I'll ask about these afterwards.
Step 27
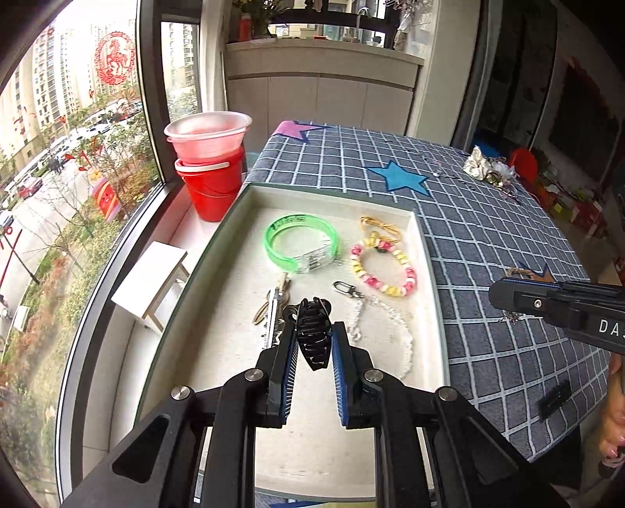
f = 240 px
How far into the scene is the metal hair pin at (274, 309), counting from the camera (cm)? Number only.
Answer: 20
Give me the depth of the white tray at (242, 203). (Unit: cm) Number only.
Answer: 27
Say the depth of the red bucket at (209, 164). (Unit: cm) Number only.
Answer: 88
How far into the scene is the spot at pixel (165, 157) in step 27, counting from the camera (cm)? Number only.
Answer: 93
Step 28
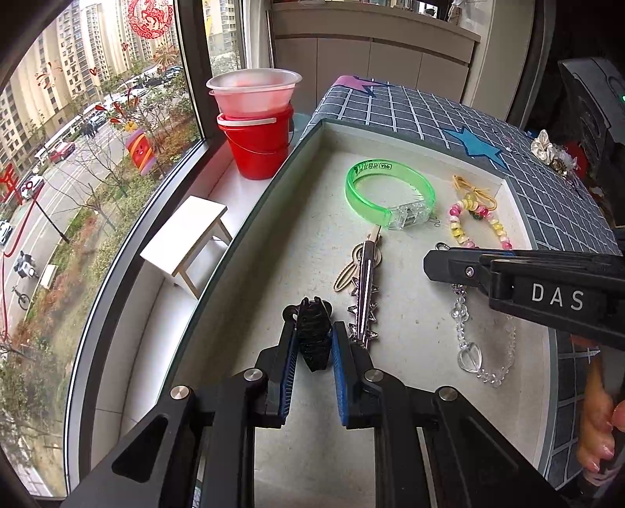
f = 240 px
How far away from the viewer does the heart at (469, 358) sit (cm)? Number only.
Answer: 12
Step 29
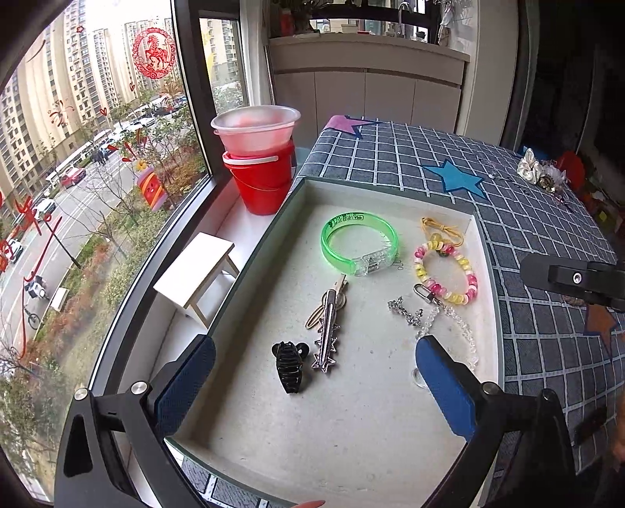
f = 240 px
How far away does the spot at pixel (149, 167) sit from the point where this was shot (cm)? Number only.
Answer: 68
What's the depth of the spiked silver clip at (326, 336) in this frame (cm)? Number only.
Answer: 17
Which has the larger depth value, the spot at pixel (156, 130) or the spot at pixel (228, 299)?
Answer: spot at pixel (156, 130)
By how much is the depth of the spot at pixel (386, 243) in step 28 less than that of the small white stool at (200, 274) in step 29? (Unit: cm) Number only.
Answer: 55
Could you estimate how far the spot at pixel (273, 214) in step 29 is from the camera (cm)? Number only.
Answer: 118
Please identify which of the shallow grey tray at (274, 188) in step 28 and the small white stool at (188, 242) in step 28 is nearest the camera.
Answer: shallow grey tray
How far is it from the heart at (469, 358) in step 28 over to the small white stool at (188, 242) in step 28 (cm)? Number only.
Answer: 71
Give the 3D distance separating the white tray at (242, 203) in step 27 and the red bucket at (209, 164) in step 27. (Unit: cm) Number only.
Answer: 80
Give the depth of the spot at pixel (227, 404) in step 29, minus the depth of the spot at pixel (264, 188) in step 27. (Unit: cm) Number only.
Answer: -14
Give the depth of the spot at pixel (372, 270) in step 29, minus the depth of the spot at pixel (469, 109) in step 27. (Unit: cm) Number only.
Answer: -79
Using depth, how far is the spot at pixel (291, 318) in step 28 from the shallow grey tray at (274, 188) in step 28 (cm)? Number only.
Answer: 8
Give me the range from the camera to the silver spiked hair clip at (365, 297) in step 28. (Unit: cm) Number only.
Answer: 14
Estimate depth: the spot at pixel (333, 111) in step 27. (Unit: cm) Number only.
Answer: 124
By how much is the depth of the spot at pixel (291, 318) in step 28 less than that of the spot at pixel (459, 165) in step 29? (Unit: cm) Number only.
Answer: 25
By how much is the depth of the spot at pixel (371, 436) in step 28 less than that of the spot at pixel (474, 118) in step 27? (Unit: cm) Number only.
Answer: 93
